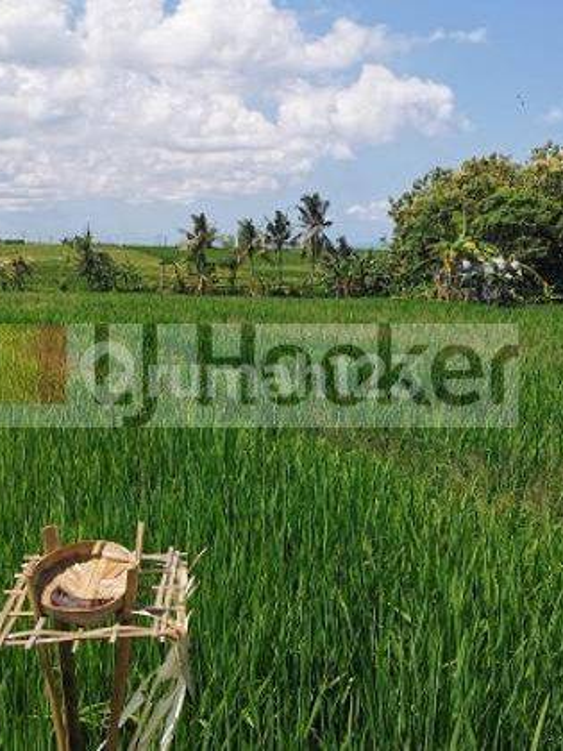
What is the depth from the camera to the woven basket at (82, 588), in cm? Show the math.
Edge pixels: (29, 579), (129, 579)
Actual size across the line of sight ~ 12.9 cm
Size in the image = 129 - 29 = 100 px
Focal length ~ 830 px
Depth = focal length * actual size / size in the image = 830 * 12.9 / 100 = 107.1 cm
